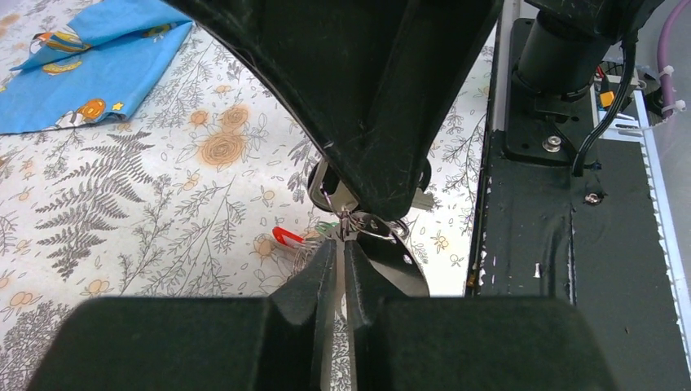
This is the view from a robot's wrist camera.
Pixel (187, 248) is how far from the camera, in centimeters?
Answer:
27.9 cm.
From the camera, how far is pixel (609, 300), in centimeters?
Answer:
22.6 cm.
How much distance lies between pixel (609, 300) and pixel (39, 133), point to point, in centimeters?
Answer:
53.7 cm.
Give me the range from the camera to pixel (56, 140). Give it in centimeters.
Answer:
36.1 cm.
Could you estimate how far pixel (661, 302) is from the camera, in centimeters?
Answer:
22.3 cm.
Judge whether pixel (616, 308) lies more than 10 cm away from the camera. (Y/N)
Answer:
Y.
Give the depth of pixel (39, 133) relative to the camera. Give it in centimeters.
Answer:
36.9 cm.
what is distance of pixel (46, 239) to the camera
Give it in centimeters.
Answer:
29.5 cm.
